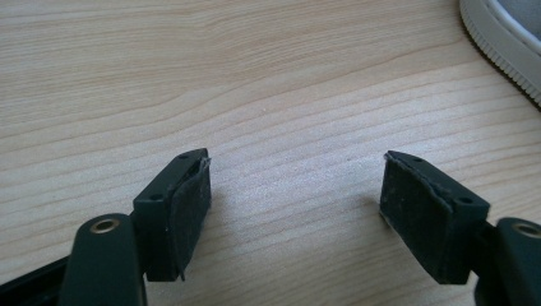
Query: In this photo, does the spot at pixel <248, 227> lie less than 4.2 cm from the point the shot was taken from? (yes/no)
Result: No.
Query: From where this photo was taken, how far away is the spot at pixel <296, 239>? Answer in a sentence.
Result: From where the picture was taken, the spot at pixel <296, 239> is about 10.1 cm away.
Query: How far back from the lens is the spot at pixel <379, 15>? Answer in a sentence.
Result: Relative to the camera, the spot at pixel <379, 15> sits at a depth of 16.5 cm.
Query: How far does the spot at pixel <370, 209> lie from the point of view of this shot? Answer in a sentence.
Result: The spot at pixel <370, 209> lies at roughly 10.6 cm from the camera.
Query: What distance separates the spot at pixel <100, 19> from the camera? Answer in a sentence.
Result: The z-distance from the camera to the spot at pixel <100, 19> is 16.0 cm.
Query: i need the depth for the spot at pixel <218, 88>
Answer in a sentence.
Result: The distance from the camera to the spot at pixel <218, 88> is 13.5 cm.
